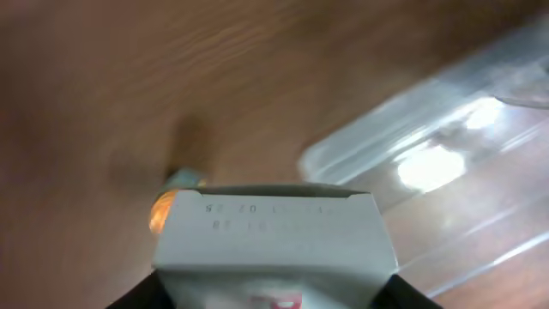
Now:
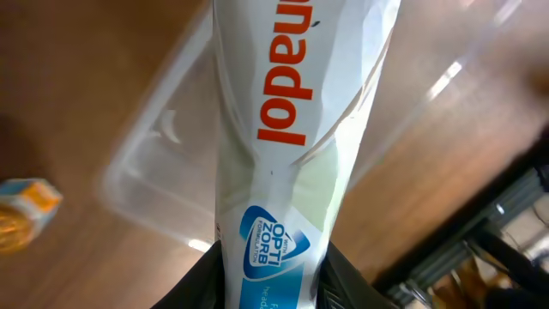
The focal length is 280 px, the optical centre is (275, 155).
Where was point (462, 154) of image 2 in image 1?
[533, 274]
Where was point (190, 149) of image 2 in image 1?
hidden
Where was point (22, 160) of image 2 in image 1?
[188, 165]
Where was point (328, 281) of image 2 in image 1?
on the gripper
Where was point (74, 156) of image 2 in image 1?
[227, 174]
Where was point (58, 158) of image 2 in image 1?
[215, 172]
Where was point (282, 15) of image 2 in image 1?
out of view
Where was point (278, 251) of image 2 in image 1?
moved
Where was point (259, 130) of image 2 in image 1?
moved
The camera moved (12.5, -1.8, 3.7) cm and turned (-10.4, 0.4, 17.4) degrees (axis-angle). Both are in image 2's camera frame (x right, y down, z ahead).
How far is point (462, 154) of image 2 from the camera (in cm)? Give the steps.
In image 1: (533, 274)
Lens distortion: small
Corrected for the turn = (533, 274) rotated by (10.4, -0.4, -17.4) degrees = (536, 141)
Disparity in x = 536 − 462 = 74 px
Pixels from centre = 536 − 275 = 261 px
Depth = (focal length × move right − pixels from centre × move ahead) ÷ disparity = (280 × 12.5 − 261 × 3.7) ÷ 74 = (3500 − 965.7) ÷ 74 = 2534.3 ÷ 74 = 34.2 cm
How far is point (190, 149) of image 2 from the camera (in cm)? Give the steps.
In image 1: hidden, so can't triangulate
Depth by eye ≈ 25.8 cm
